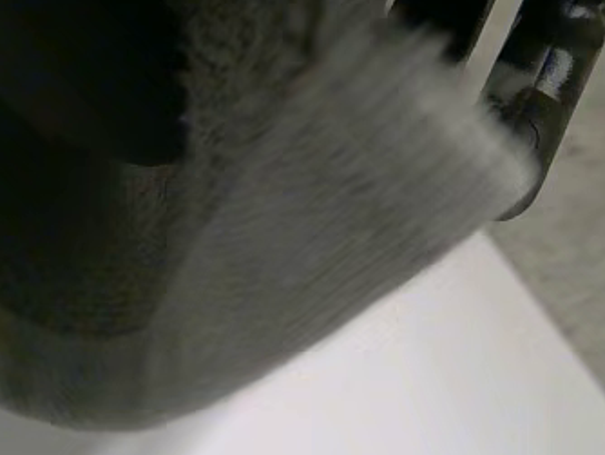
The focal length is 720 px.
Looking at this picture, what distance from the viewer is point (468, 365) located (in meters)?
0.419

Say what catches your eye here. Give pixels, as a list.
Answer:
- towel [249,227]

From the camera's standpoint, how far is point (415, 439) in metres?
0.308

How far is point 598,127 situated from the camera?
2.029 feet

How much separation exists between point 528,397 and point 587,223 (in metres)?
0.229

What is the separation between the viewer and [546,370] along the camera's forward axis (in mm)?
556

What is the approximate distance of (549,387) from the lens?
536 mm

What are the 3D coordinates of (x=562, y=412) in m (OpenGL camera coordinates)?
(0.186, -0.132, -0.522)

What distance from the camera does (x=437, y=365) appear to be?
1.245ft

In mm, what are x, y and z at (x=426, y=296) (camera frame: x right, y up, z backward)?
(73, -40, -429)

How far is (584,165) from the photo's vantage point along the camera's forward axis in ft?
2.065

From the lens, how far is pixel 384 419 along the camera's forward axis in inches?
11.71
